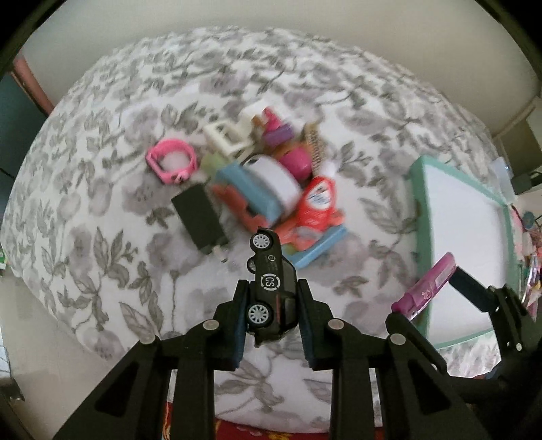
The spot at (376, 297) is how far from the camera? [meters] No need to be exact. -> ~0.19 meters.
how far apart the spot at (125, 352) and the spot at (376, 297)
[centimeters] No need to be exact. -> ~28 centimeters.
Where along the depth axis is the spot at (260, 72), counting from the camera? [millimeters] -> ~254 millimeters.
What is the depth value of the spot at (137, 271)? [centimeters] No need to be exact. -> ~18 centimeters.
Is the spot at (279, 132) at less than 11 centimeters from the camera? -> Nope.
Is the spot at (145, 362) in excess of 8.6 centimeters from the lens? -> Nope.
